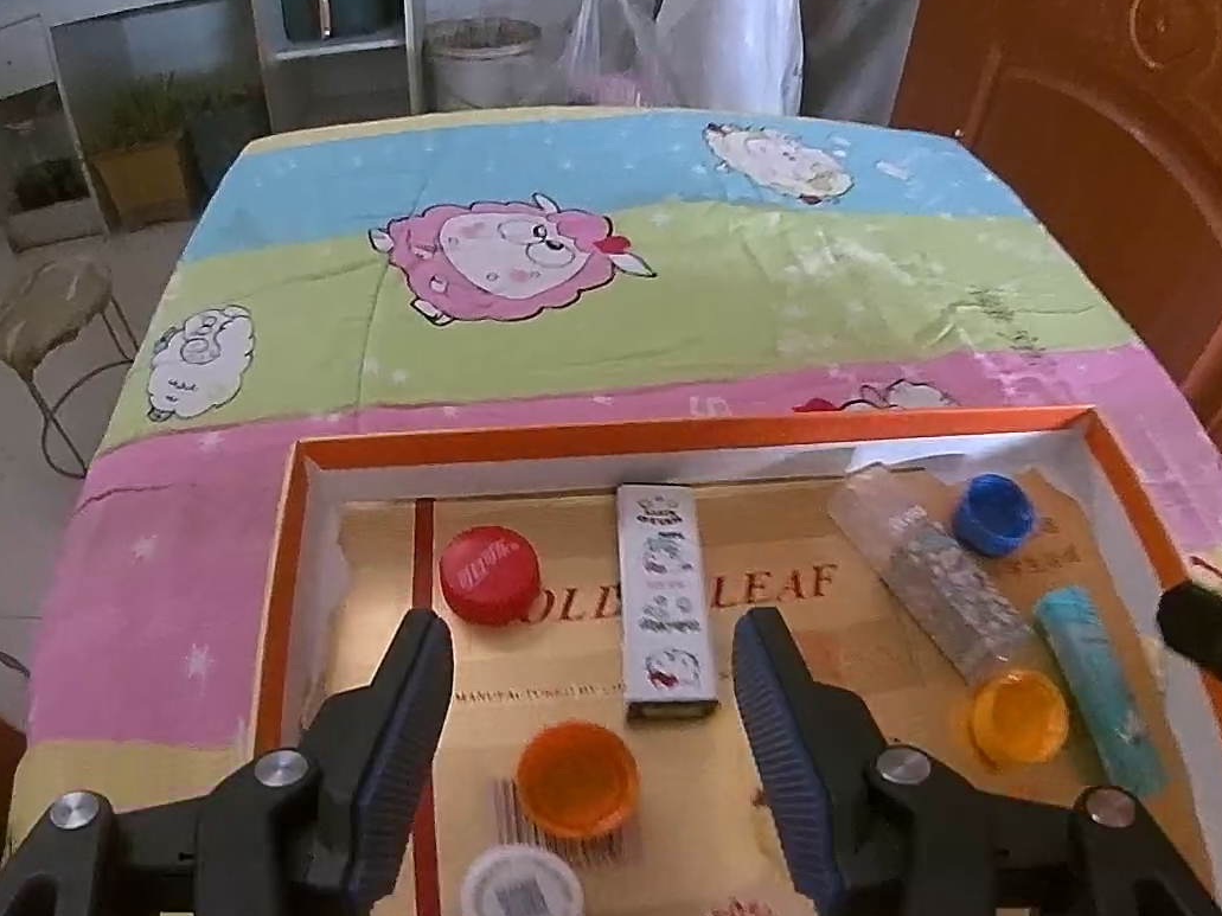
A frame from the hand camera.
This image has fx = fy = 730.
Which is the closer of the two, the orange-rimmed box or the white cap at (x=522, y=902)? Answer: The white cap
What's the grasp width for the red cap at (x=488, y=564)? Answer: Around 1.1 in
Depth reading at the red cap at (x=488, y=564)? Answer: Around 8.2 in
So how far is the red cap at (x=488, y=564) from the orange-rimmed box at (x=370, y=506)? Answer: Around 2.0 in
